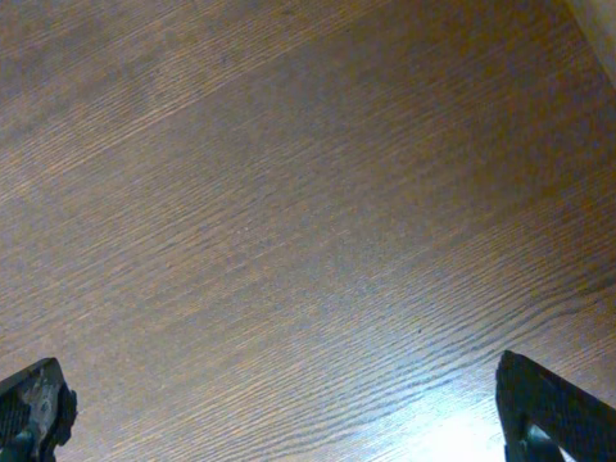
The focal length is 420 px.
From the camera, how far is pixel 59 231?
0.980ft

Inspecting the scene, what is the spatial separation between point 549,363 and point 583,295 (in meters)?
0.056

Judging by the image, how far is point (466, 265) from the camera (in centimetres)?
32.1

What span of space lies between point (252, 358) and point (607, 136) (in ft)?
1.029

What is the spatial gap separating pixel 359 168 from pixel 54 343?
265 mm

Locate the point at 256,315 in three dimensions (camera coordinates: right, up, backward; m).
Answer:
(-0.039, -0.062, -0.307)

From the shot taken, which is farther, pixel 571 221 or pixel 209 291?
pixel 571 221

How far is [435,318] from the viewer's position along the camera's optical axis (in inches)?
12.48

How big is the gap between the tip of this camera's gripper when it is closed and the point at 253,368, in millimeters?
223

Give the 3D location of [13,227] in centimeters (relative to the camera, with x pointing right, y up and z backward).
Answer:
(-22.6, 0.2, -29.6)

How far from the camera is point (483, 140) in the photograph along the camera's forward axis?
0.328 metres

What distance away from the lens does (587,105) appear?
335 mm

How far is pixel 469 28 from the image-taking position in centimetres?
33.4

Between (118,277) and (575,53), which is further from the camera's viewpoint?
(575,53)

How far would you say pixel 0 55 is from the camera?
0.304 meters

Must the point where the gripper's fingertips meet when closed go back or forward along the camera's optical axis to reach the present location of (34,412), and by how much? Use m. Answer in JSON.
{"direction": "back", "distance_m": 0.024}

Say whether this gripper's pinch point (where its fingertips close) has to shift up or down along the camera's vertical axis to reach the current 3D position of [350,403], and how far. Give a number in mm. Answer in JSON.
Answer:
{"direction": "down", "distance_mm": 92}

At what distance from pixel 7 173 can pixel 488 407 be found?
0.350 metres

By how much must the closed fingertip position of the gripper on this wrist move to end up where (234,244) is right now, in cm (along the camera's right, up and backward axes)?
(-4.6, 2.4, -21.5)

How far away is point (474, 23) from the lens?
33.4 cm

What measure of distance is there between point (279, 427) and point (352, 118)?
0.777 ft

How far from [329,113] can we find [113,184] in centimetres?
17.4

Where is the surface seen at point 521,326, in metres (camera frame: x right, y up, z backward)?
(0.155, -0.070, -0.321)

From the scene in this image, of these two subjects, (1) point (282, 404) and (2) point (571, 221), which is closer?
(1) point (282, 404)

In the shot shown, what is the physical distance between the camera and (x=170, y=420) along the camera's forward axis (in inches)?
11.71
